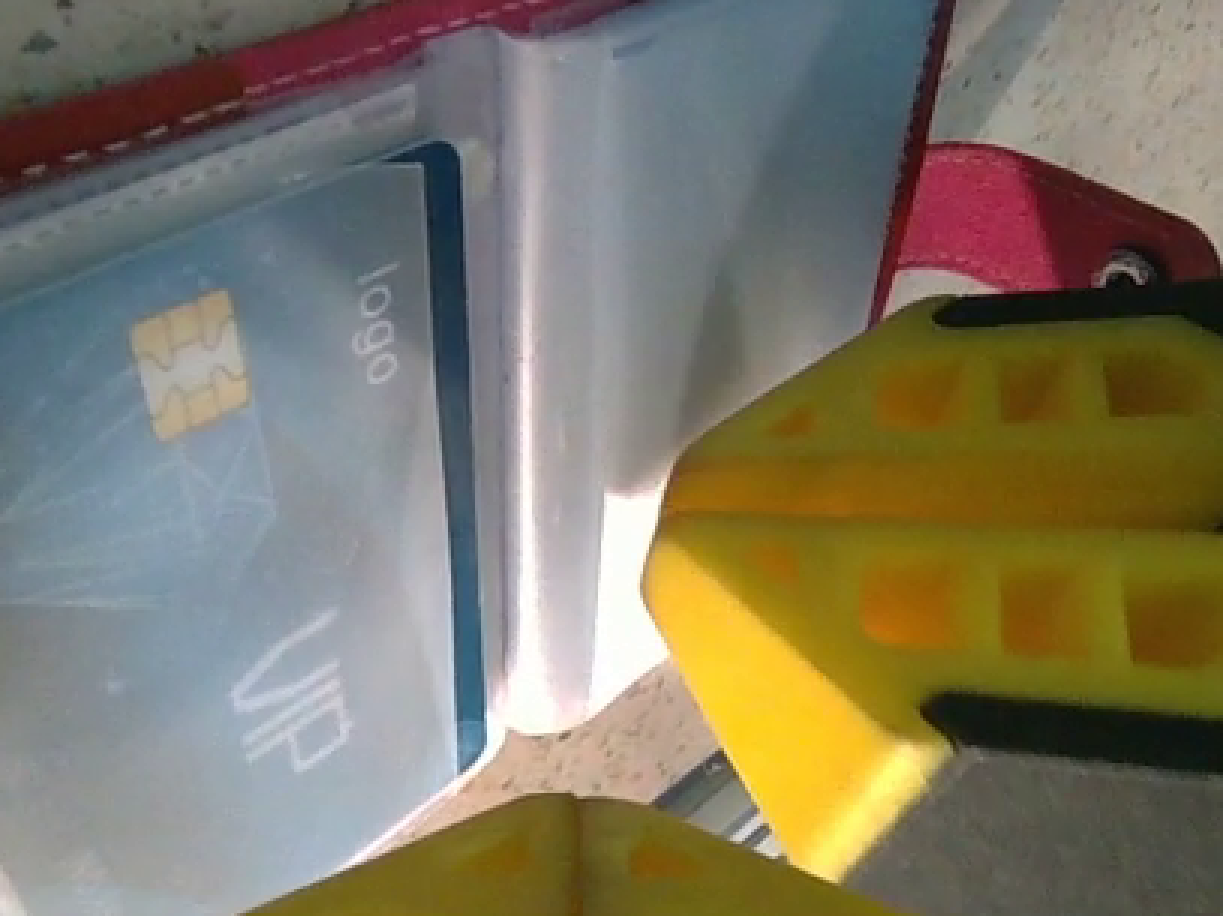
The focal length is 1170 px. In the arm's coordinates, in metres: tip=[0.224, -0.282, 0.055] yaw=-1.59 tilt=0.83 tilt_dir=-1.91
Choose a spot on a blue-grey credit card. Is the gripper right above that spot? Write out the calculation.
Blue-grey credit card: pixel (172, 584)
Spot straight below the gripper: (310, 621)
Gap right in the image ≈ -0.011 m
Gap up in the image ≈ 0.014 m
Image right, in the arm's axes = (cos(yaw), sin(yaw)) = (cos(-1.59), sin(-1.59)) = (-0.019, -1.000)
Image up, in the arm's axes = (-sin(yaw), cos(yaw)) = (1.000, -0.019)
Move = gap right × image right + gap up × image up = -0.011 × (-0.019, -1.000) + 0.014 × (1.000, -0.019) = (0.014, 0.011) m
Goal = tip + move = (0.224, -0.282) + (0.014, 0.011) = (0.238, -0.271) m
Distance to move = √(0.014² + 0.011²) = 0.018 m
Lined up (within 0.02 m)? 0.018 < 0.02, so yes
